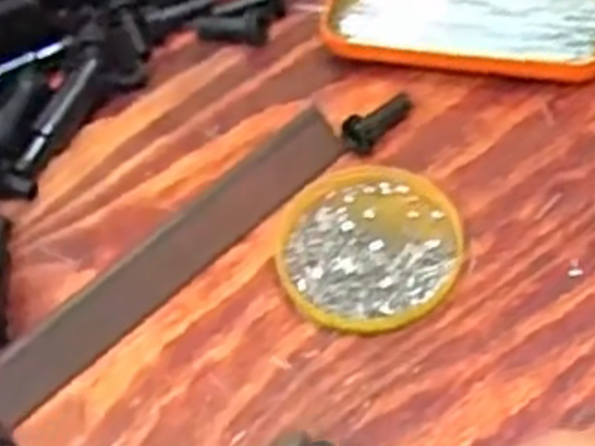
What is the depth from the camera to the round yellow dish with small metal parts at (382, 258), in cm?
47.5
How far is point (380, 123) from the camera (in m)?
0.498
